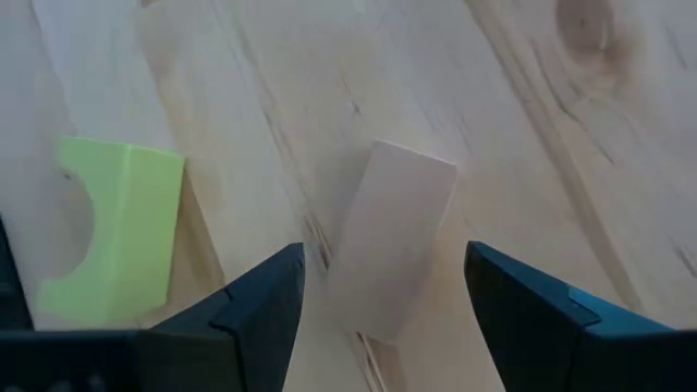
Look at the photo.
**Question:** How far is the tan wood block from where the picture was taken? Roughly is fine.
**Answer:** 12 cm

